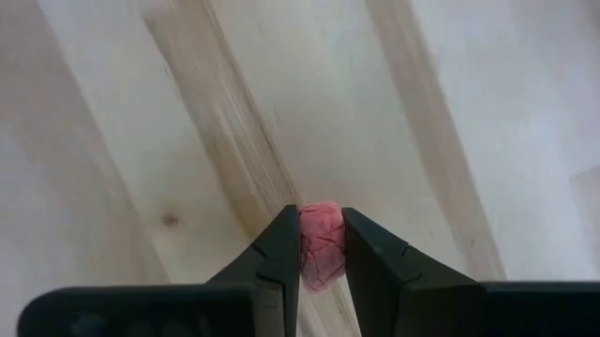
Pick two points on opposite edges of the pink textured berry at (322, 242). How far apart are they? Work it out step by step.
True size ~ 2.9 cm
Edges: (321, 202), (324, 289)
Size in pixels = sqrt((324 - 321)**2 + (289 - 202)**2) = 87 px
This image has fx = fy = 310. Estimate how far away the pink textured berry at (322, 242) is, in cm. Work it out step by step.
Depth = focal length * true size / size in pixels = 310 * 2.9 / 87 = 10.3 cm
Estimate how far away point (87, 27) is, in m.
0.110
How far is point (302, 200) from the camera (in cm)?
12.3
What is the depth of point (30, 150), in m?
0.109
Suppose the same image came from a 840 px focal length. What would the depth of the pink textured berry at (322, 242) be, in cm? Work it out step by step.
Depth = focal length * true size / size in pixels = 840 * 2.9 / 87 = 28.0 cm
